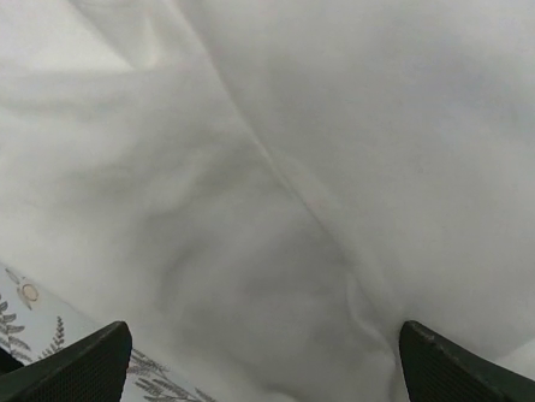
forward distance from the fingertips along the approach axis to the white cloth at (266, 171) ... 37 mm
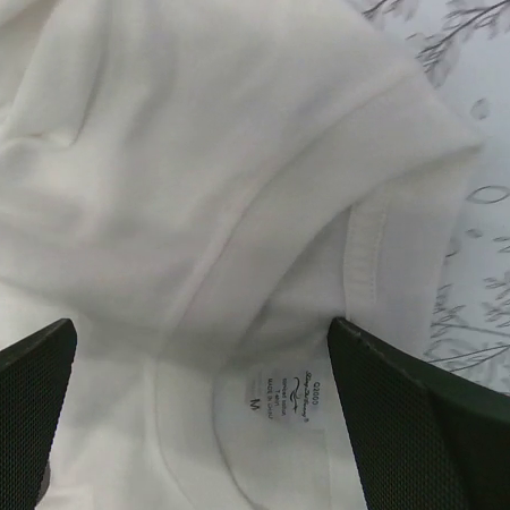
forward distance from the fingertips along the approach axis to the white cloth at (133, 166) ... 39 mm
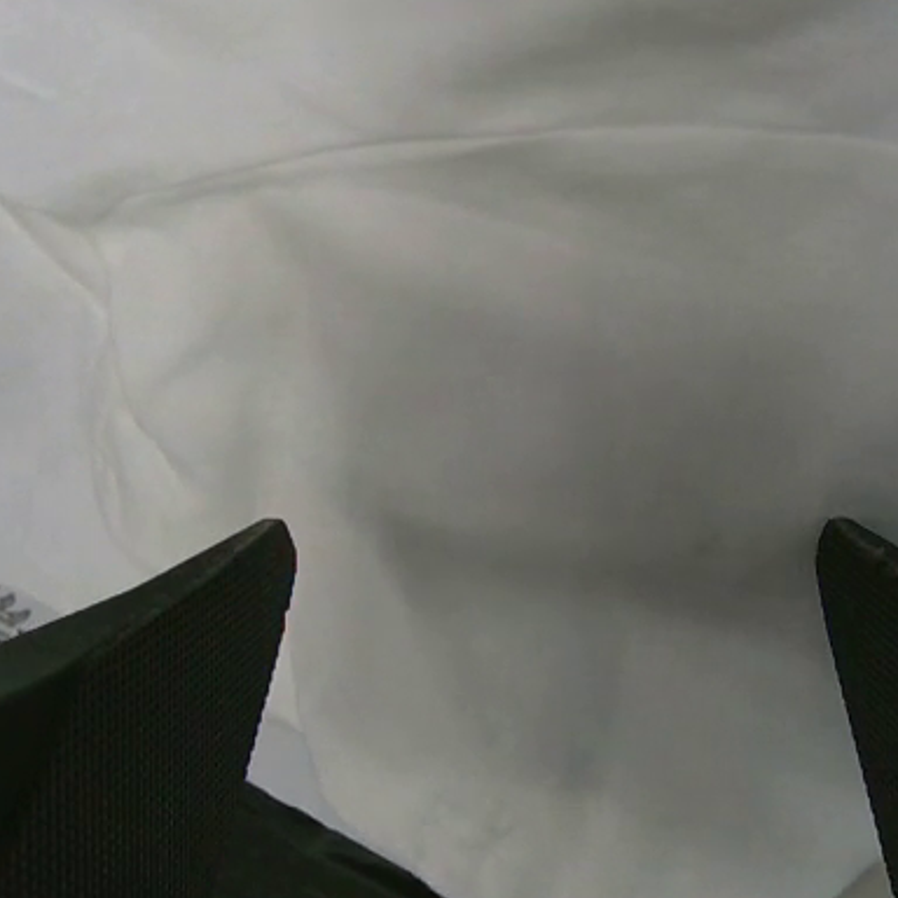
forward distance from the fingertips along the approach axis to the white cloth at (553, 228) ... 41 mm
